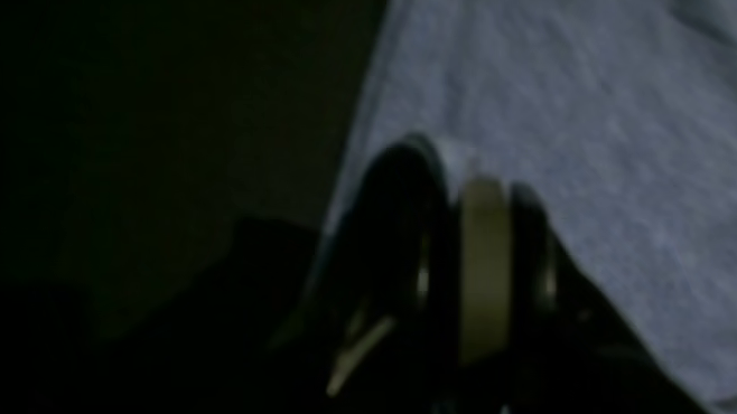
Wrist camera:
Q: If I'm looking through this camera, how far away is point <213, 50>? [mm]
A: ~221 mm
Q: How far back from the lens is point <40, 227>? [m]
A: ~0.19 m
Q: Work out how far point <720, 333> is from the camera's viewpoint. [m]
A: ~0.20 m
